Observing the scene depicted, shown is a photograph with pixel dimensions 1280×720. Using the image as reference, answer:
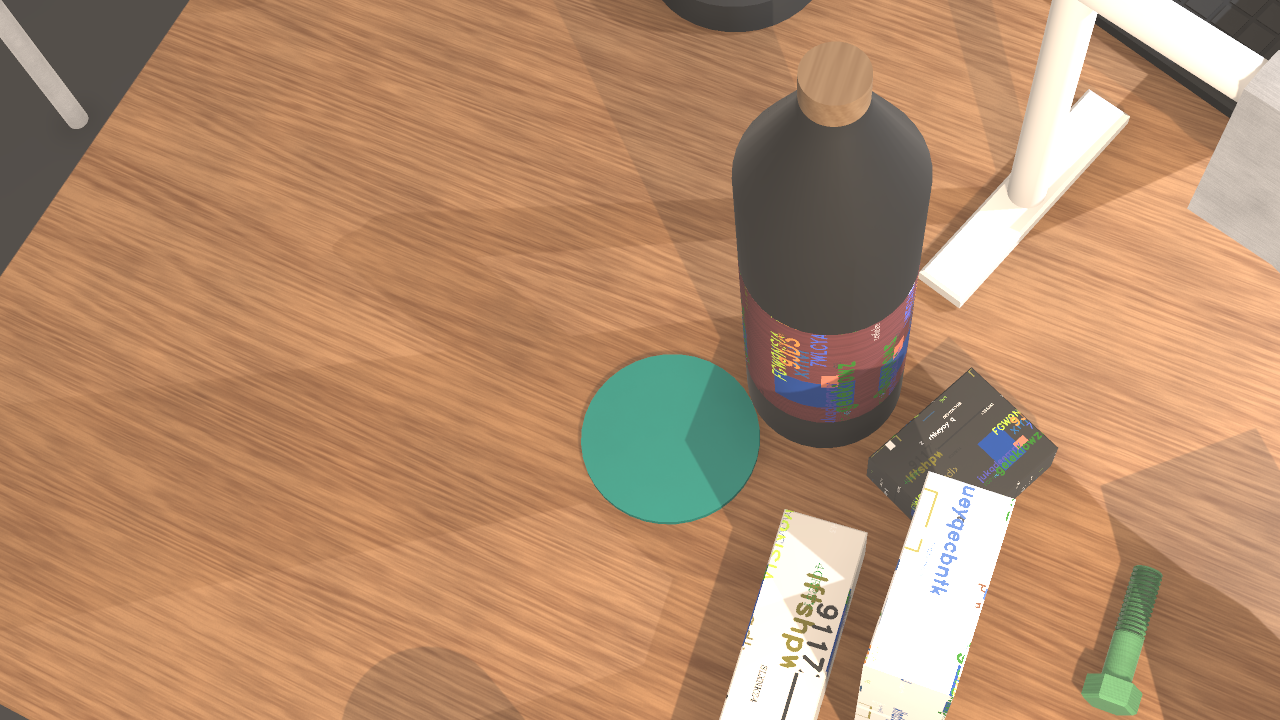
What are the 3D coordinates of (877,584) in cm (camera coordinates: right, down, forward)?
(12.8, 12.1, 88.1)

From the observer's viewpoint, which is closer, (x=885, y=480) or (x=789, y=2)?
(x=885, y=480)

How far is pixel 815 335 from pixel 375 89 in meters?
0.396

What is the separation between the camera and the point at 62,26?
223.1 cm

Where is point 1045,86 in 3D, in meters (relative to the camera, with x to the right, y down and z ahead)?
(0.207, -0.140, 0.835)

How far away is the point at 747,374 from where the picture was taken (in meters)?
0.911

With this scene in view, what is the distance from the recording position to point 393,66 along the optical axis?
1.042 m

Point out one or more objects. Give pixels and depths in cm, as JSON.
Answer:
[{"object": "bolt", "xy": [1125, 648], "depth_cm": 83.6}, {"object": "box", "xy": [933, 602], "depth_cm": 69.6}]

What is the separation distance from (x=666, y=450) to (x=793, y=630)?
137mm

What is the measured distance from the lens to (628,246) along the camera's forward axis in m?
0.976

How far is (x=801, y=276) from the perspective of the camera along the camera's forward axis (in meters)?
0.721

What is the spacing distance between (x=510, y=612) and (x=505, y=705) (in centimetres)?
5.1

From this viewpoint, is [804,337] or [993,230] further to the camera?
[993,230]

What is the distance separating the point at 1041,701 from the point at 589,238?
1.215ft

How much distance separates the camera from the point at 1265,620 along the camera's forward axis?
2.805ft

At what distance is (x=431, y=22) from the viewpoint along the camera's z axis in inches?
41.45

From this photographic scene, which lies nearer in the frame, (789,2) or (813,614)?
(813,614)

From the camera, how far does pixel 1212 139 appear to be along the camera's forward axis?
0.969 m
